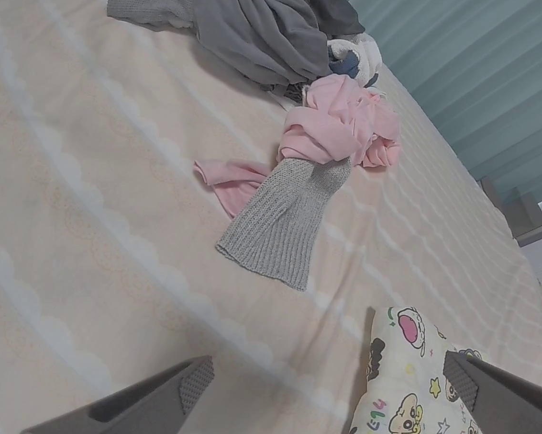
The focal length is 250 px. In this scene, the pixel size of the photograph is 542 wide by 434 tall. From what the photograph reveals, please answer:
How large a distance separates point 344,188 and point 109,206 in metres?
0.266

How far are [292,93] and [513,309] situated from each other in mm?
841

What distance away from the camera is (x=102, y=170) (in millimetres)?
180

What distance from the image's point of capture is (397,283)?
0.293 m

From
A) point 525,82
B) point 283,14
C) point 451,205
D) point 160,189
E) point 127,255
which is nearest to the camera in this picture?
point 127,255

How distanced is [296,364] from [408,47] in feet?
4.866

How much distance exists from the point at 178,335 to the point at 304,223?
159 mm

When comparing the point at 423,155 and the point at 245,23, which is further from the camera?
the point at 423,155

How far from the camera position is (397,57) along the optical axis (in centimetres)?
109.1

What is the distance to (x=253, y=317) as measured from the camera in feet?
0.613

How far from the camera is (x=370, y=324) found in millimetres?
238

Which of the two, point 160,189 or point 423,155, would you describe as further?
point 423,155

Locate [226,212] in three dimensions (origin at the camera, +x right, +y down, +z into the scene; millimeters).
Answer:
(-38, -4, 220)

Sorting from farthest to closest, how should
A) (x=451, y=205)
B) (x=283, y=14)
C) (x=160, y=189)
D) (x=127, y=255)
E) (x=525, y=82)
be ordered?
(x=525, y=82) > (x=451, y=205) > (x=283, y=14) > (x=160, y=189) > (x=127, y=255)

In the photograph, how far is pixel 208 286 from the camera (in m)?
0.183

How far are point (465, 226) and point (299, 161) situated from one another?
25.26 inches

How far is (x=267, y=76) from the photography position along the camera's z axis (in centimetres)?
29.0

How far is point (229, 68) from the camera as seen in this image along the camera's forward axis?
0.322 metres

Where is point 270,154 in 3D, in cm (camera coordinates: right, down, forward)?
(-0.2, -7.1, 28.1)

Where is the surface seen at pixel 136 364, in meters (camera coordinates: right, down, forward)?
(-0.088, 0.088, 0.135)

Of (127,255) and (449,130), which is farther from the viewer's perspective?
(449,130)

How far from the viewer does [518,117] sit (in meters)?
0.883

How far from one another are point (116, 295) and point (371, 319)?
0.781 feet
